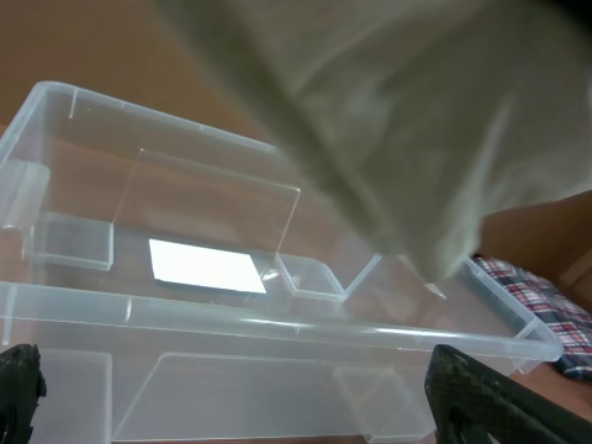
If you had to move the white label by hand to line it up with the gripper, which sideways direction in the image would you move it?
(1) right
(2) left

(1) right

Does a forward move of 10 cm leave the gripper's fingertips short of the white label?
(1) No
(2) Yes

(2) Yes

